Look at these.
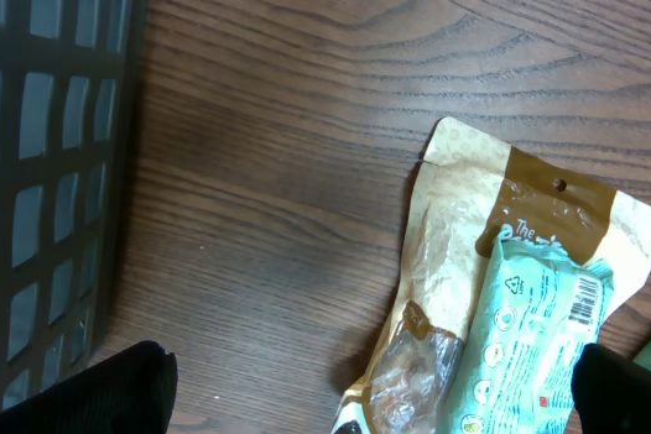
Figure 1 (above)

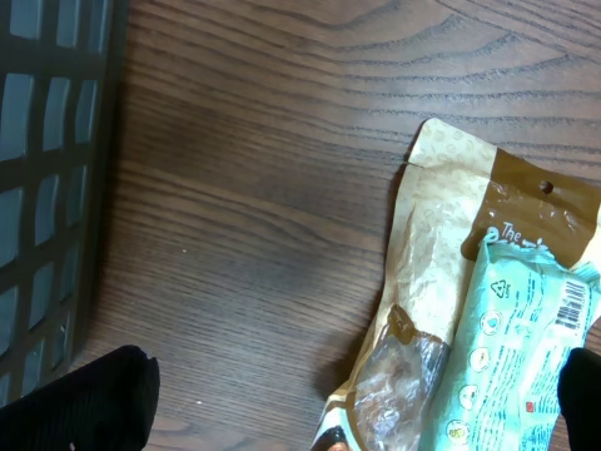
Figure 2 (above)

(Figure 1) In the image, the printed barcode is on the right.
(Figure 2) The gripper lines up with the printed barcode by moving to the right.
